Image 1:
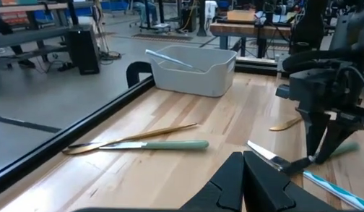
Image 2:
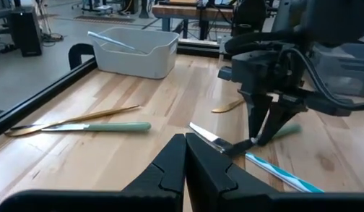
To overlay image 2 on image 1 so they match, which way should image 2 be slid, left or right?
right
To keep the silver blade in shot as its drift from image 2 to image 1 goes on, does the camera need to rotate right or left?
right
